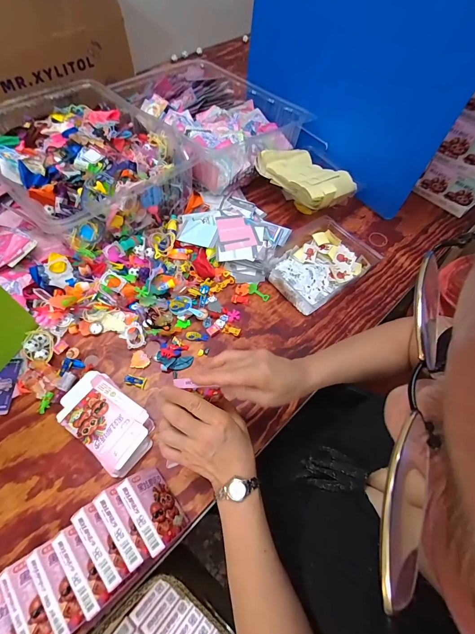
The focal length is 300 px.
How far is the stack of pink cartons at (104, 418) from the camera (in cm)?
46.9
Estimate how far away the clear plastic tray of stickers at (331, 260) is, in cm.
63.3
